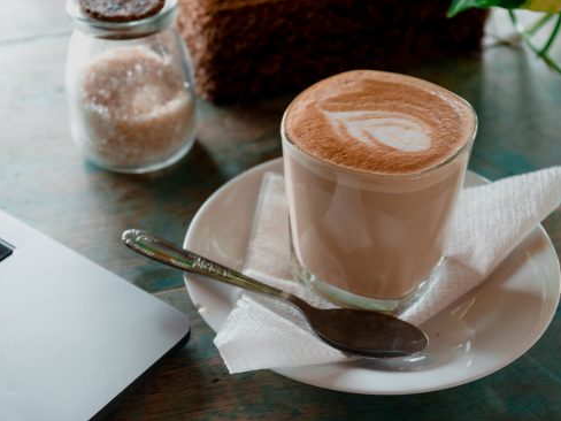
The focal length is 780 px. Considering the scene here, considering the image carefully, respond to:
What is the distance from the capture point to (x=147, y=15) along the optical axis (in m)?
0.58

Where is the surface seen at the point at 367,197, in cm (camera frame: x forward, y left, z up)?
(44, -5, 1)

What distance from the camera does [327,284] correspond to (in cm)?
51

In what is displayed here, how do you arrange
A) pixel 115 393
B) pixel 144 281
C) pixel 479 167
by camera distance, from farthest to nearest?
pixel 479 167
pixel 144 281
pixel 115 393

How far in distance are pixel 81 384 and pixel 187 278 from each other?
0.10 meters

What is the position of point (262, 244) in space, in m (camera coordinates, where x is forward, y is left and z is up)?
(0.54, 0.01, -0.02)

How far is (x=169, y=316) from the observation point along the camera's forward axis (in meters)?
0.47

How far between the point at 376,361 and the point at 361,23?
377 mm

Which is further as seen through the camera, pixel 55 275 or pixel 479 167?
pixel 479 167

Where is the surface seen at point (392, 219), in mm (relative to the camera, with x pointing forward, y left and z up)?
(455, -65, -5)

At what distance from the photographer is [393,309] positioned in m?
0.51

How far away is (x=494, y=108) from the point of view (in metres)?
0.70

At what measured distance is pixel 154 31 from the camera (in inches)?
23.0

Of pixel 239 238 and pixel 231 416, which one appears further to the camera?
pixel 239 238

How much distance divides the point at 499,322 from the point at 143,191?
0.29 m

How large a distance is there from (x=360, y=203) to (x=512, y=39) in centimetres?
43

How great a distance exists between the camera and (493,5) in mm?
624

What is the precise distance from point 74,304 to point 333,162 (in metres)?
0.18

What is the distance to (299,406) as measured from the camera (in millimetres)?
454

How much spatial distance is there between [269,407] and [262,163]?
22 cm

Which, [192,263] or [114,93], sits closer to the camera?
[192,263]

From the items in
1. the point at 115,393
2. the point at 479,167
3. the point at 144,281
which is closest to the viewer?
the point at 115,393

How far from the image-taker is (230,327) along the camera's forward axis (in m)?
0.44
